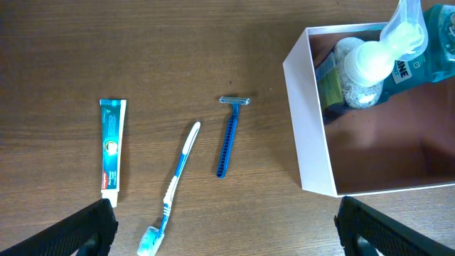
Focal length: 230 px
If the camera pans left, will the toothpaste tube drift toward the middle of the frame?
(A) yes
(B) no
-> (A)
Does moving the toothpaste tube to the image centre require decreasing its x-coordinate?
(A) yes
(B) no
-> (B)
